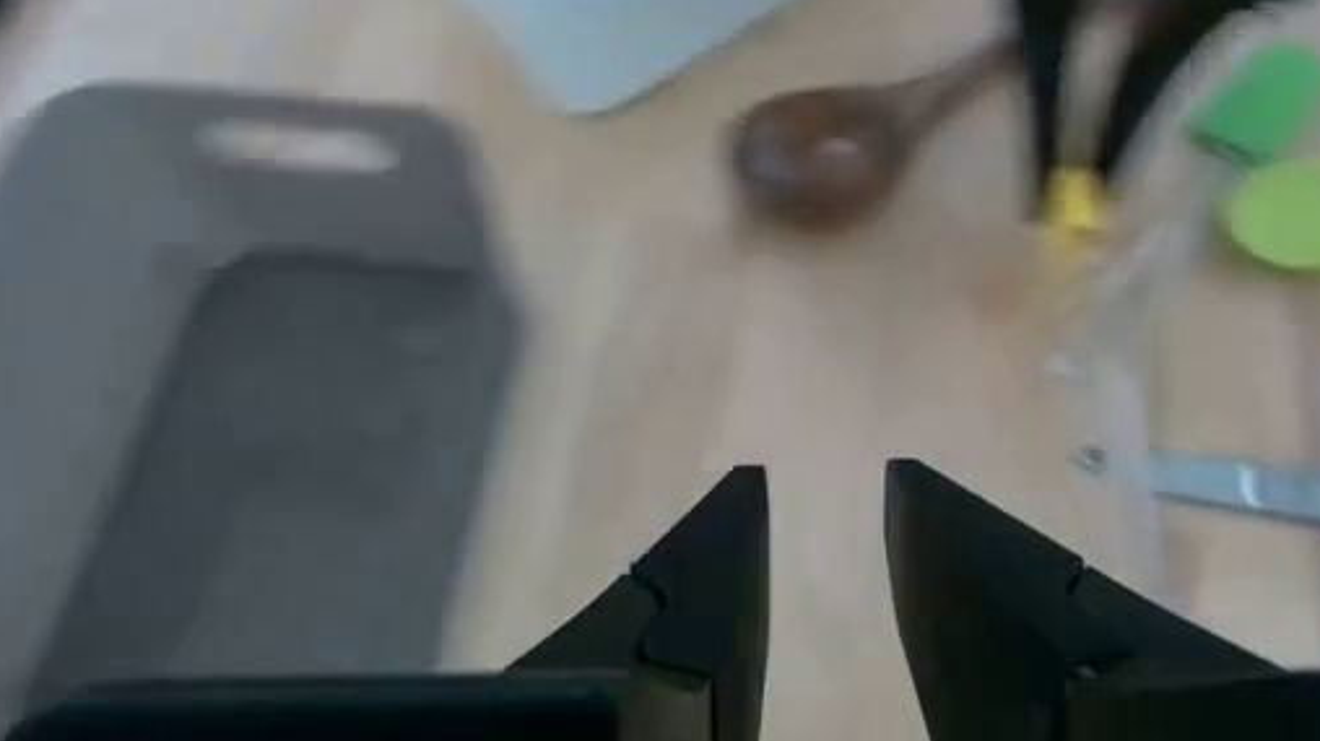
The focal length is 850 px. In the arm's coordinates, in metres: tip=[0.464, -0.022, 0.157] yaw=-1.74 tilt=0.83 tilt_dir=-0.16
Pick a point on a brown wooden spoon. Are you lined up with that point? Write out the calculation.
Brown wooden spoon: at (817, 144)
Going straight down, the gripper lands at: (779, 653)
Error right in the image: about 0.016 m
Error up in the image: about 0.170 m
Image right, in the arm's axes = (cos(yaw), sin(yaw)) = (cos(-1.74), sin(-1.74)) = (-0.168, -0.986)
Image up, in the arm's axes = (-sin(yaw), cos(yaw)) = (0.986, -0.168)
Move = error right * image right + error up * image up = 0.016 * (-0.168, -0.986) + 0.170 * (0.986, -0.168) = (0.165, -0.044) m
New position = tip + move = (0.464, -0.022) + (0.165, -0.044) = (0.629, -0.066) m
Distance to move = sqrt(0.165^2 + (-0.044)^2) = 0.171 m
Lined up (within 0.02 m)? 0.171 >= 0.02, so no
